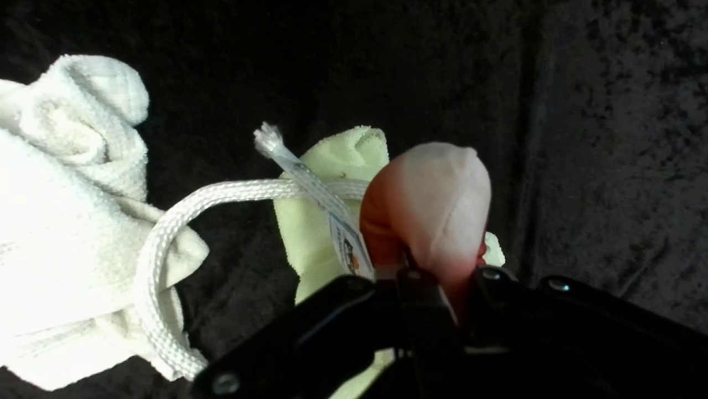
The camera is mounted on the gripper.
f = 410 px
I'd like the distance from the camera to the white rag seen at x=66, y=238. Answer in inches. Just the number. 9.0
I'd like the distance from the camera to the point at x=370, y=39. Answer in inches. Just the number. 10.9
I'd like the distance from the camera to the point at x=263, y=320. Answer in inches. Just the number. 11.1
